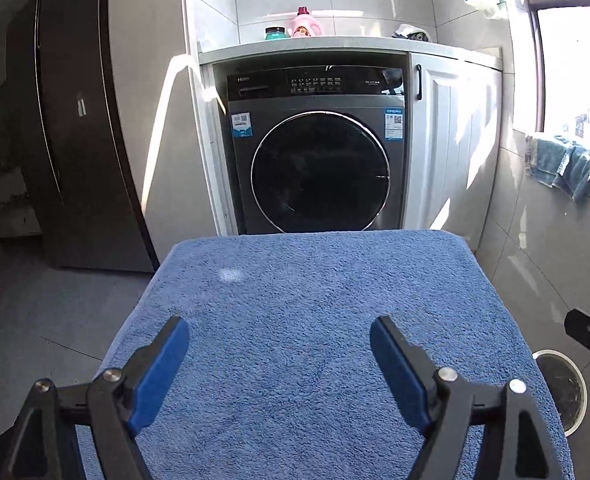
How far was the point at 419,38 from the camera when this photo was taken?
95.2cm

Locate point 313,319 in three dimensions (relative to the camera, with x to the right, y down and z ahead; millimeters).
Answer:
(25, 106, 351)

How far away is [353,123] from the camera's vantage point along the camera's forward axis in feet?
2.619

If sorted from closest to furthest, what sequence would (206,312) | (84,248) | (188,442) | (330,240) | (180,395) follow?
(188,442), (180,395), (206,312), (330,240), (84,248)

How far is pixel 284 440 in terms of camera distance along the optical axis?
210 millimetres

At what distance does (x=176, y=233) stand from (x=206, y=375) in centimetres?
83.5

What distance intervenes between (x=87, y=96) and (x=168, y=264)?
92.4cm

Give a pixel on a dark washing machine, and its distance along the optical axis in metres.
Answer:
(318,154), 0.863 metres

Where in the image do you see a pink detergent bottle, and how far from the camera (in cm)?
[305, 26], 106.2 cm

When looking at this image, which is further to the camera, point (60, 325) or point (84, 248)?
point (84, 248)

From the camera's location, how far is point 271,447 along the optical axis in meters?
0.203

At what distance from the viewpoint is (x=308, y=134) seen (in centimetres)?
83.3

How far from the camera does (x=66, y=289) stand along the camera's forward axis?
1182 millimetres

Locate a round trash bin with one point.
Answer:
(563, 389)

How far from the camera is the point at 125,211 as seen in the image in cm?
102.4

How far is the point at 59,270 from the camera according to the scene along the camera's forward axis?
52.85 inches

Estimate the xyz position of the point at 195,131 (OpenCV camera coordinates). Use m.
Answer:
(-0.322, -0.355, 0.798)

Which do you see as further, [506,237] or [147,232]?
[147,232]

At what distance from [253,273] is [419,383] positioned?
388 mm

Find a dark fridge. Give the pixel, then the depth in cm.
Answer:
(70, 123), 81.8 cm

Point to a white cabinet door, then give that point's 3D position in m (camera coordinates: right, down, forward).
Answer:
(453, 131), at (0.580, -0.392, 0.814)

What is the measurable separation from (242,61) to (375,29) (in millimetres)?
872

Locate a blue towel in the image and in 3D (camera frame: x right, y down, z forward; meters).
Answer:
[318, 345], at (0.030, 0.128, 0.313)
